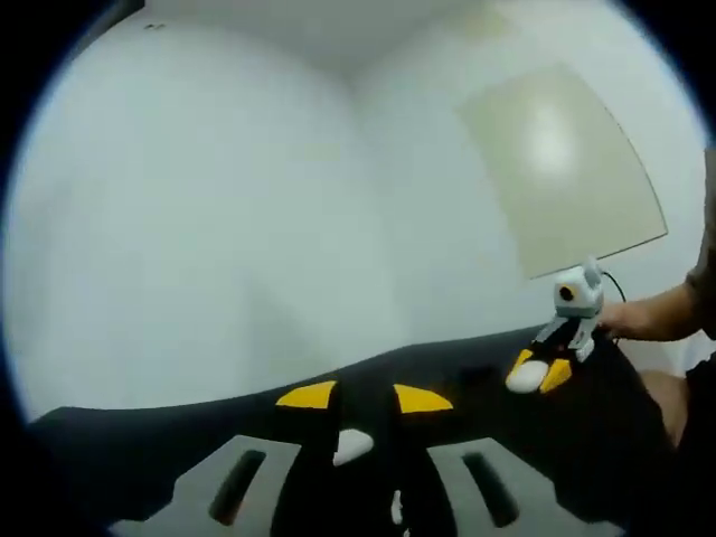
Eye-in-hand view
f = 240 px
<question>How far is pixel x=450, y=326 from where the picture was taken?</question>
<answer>81.8 cm</answer>
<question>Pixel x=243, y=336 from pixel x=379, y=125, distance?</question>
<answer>110.6 cm</answer>
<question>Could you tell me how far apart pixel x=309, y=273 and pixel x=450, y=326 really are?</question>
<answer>52.9 cm</answer>
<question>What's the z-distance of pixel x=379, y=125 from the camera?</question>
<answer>102.4 cm</answer>
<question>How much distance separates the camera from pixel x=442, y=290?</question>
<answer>84.2 cm</answer>
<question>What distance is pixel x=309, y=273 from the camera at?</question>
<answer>70.1 cm</answer>
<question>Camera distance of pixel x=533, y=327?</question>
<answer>57.0 cm</answer>
